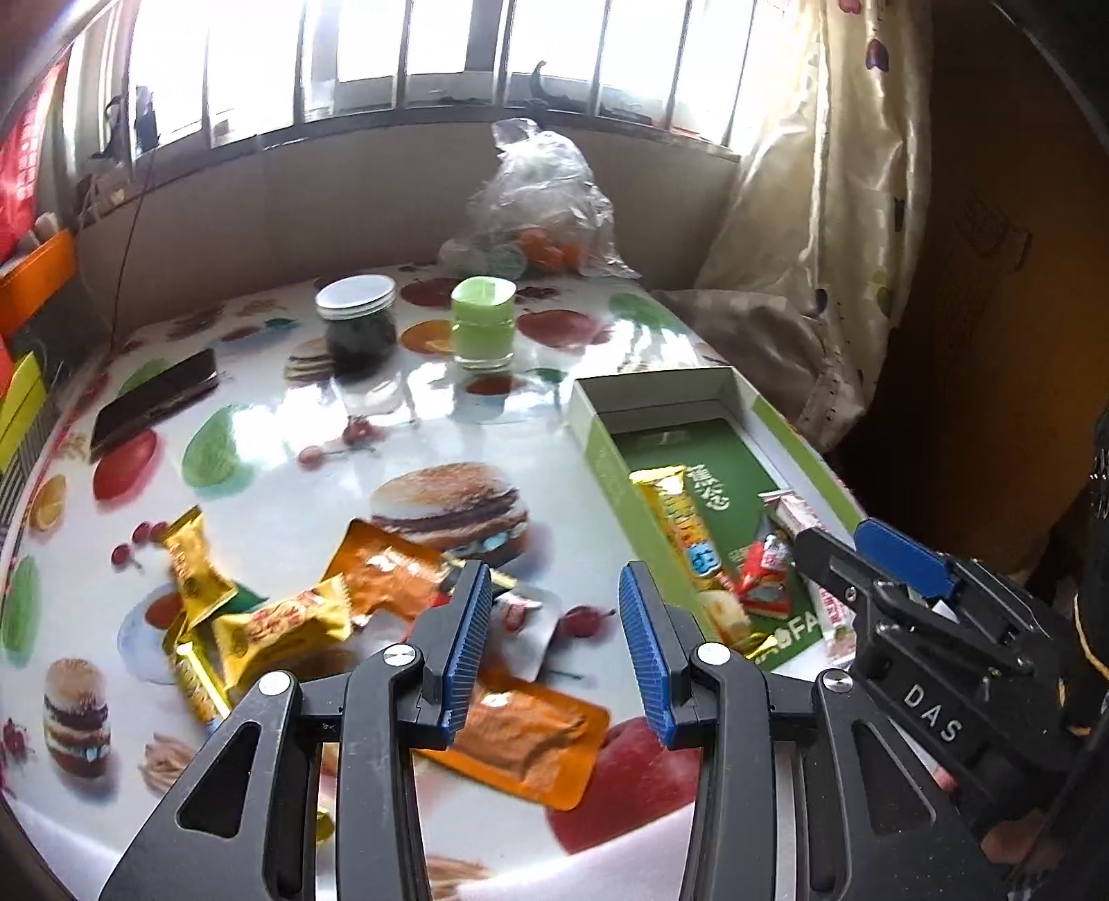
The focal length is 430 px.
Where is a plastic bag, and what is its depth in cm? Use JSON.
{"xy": [540, 217], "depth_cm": 42.6}
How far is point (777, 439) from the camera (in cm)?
29.1
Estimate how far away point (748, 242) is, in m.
0.618
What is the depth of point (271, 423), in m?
0.275
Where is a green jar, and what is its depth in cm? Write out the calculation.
Location: (483, 330)
Opposite edges: (452, 322), (514, 324)
Span in pixels = √((514 - 452)² + (324 - 322)²) = 62 px
Physical span ≈ 4.9 cm
Distance from the camera = focal length · physical span / span in pixels = 430 · 4.9 / 62 = 34.0 cm
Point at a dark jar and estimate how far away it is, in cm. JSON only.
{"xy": [355, 308], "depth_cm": 29.8}
